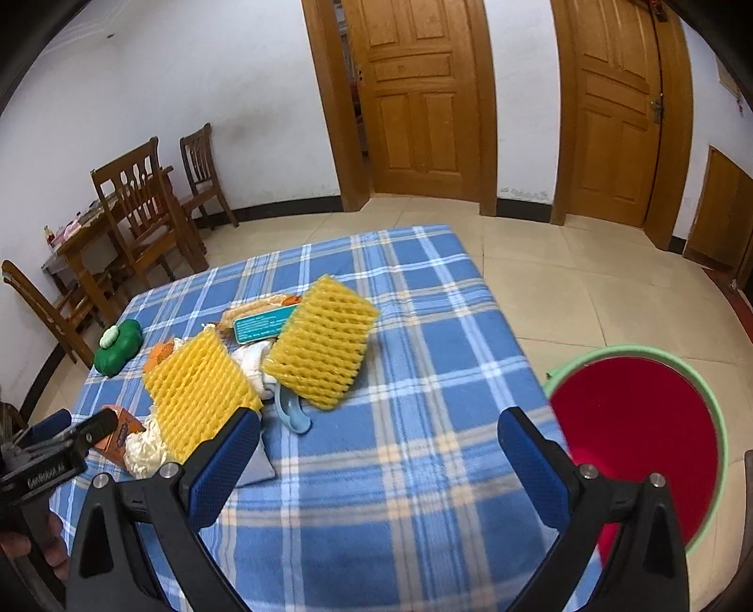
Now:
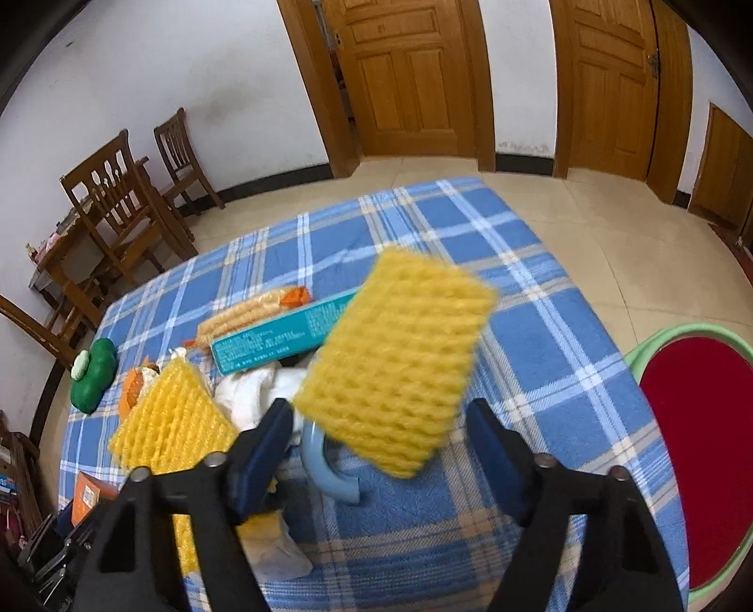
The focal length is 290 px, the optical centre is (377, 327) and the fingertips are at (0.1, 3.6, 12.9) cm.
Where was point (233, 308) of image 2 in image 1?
[249, 304]
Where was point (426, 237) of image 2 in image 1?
[392, 269]
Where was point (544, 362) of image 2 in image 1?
[457, 356]
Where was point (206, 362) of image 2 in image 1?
[224, 338]
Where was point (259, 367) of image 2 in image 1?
[262, 339]
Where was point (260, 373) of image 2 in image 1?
[263, 343]
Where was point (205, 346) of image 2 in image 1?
[226, 327]
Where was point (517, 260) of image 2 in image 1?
[456, 289]
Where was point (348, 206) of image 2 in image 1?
[341, 242]
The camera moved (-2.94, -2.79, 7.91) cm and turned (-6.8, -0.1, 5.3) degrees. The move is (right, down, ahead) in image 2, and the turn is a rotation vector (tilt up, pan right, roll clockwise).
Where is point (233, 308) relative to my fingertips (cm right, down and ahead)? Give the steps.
In image 1: (249, 304)
Lens distortion: small
Without the rotation = (249, 304) rotated by (6.8, 0.1, -5.3) degrees = (245, 281)
Disparity in y = 281 - 308 = -27 px
Pixels from centre = 281 - 327 = -46 px
Depth = (focal length * move down - pixels from centre * move ahead) / disparity = (290 * (-2.79) - (-46) * 7.91) / (-27) = (-809.1 - (-363.86)) / (-27) = -445.24 / (-27) = 16.5 cm
Right of the camera ~ -9.0 cm
Down from the camera ~ -1.2 cm
Offset = (right, down, depth) - fingertips = (-9.0, -1.2, 16.5) - (0.1, 3.6, 12.9) = (-9.1, -4.8, 3.6) cm
Between the fingers? no
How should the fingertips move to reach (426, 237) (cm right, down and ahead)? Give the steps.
In image 1: (392, 269)
Lens distortion: small
Without the rotation = (392, 269) rotated by (6.8, 0.1, -5.3) degrees = (386, 231)
Disparity in x = 386 - 426 = -40 px
Pixels from centre = 386 - 377 = 9 px
Depth = (focal length * move right - pixels from centre * move ahead) / disparity = (290 * (-2.94) - 9 * 7.91) / (-40) = (-852.6 - 71.19) / (-40) = -923.79 / (-40) = 23.1 cm
Right of the camera ~ 4.0 cm
Down from the camera ~ -7.5 cm
Offset = (right, down, depth) - fingertips = (4.0, -7.5, 23.1) - (0.1, 3.6, 12.9) = (3.9, -11.1, 10.2) cm
Between the fingers? no
